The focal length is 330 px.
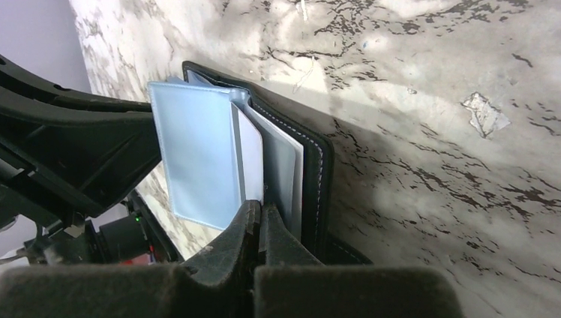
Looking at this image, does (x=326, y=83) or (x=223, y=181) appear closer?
(x=326, y=83)

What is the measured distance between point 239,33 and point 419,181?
0.110 m

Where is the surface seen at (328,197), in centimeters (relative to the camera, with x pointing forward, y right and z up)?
(12.5, 1.8, -1.5)

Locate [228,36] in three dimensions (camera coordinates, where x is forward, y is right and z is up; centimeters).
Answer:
(17.1, -2.7, 6.4)

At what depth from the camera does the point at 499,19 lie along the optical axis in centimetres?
7.7

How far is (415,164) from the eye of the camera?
0.105 m

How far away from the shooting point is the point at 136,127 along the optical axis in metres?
0.198

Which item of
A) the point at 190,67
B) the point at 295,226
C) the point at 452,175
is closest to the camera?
the point at 452,175

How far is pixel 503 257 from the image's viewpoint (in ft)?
0.299

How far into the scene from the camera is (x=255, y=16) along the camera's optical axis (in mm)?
149

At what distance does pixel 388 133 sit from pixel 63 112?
6.71 inches

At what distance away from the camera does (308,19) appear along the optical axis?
124mm

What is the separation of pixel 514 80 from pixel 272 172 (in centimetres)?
9.6

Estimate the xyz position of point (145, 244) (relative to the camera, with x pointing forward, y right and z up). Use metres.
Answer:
(0.463, -0.195, -0.123)

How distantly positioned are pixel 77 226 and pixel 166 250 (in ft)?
0.795

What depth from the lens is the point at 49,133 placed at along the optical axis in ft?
0.571

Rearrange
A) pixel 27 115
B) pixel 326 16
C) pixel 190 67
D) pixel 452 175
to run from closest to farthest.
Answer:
pixel 452 175 → pixel 326 16 → pixel 27 115 → pixel 190 67

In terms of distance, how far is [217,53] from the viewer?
0.604 feet

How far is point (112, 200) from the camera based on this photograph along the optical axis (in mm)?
207

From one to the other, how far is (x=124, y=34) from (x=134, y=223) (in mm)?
265

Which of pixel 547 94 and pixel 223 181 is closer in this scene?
pixel 547 94

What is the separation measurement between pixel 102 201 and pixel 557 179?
0.717 ft

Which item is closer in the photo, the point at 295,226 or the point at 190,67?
the point at 295,226
